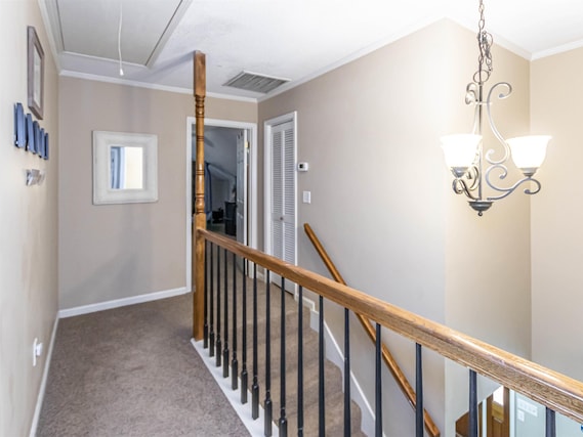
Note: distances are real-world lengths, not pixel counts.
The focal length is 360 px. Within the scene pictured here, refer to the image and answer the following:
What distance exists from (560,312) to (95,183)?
4.31 metres

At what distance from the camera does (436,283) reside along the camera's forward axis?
7.85 feet

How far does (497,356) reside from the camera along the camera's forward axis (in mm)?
809

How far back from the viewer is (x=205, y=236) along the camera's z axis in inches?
101

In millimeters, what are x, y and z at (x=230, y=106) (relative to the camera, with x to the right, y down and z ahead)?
(-740, -1344, 4291)

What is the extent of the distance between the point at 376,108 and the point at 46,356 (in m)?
2.93

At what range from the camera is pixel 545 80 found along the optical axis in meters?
2.92

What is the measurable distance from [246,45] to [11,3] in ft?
5.55

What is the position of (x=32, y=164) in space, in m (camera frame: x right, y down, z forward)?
(-1.33, -0.28, 1.83)

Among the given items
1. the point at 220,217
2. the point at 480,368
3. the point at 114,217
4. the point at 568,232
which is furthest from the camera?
the point at 220,217

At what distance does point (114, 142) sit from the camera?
360 cm

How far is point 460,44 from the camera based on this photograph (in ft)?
7.81

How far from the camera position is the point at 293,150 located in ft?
12.5

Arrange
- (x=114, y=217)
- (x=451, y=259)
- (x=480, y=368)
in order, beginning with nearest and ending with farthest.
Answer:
(x=480, y=368) → (x=451, y=259) → (x=114, y=217)

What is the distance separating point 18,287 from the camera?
1495mm

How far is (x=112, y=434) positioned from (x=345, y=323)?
4.63 feet

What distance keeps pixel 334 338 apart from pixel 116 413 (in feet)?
6.46

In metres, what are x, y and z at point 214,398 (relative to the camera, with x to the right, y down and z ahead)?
(-0.45, 1.05, 2.08)

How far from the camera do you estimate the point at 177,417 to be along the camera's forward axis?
192 centimetres

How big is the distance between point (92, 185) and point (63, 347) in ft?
5.07

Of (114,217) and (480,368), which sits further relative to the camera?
(114,217)

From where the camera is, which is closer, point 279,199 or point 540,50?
point 540,50

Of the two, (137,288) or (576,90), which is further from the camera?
(137,288)
